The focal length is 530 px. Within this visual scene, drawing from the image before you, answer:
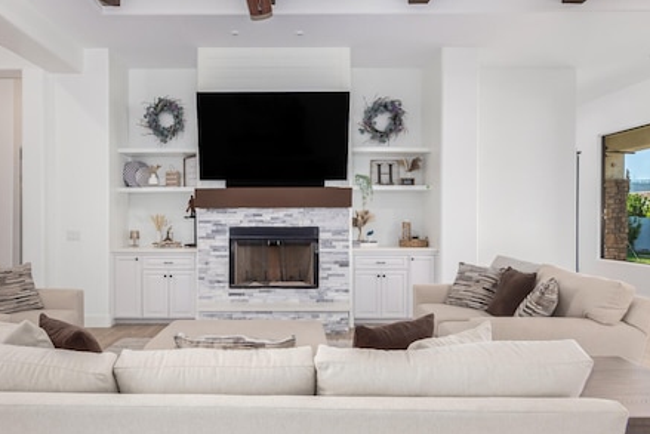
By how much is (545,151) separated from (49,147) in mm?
5575

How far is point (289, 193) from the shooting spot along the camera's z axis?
5.59m

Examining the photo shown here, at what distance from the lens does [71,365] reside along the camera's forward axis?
5.01 ft

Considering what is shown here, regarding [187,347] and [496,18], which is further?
[496,18]

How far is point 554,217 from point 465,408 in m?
5.42

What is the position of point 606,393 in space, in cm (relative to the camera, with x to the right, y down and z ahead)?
(102, 65, 204)

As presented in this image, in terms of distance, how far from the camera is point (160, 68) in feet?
20.0

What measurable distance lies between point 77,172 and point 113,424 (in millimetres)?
4660

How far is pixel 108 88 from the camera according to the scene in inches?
214

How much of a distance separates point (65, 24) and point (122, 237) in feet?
7.77

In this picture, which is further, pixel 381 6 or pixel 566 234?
pixel 566 234

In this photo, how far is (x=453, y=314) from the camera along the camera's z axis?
3924 mm

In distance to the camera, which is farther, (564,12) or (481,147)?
(481,147)

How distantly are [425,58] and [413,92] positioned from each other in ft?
1.60

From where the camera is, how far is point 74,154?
5428 mm

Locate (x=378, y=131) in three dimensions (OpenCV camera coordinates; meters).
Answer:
(0.60, -0.99, 6.16)

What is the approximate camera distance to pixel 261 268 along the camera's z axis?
5704 mm

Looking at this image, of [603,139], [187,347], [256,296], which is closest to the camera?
[187,347]

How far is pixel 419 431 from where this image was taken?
4.82 feet

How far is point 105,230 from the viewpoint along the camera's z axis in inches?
215

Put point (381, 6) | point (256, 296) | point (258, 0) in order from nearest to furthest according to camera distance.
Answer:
1. point (258, 0)
2. point (381, 6)
3. point (256, 296)

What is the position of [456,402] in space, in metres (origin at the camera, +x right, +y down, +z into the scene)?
(0.36, 0.51, 1.50)

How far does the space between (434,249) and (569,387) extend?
4.20m
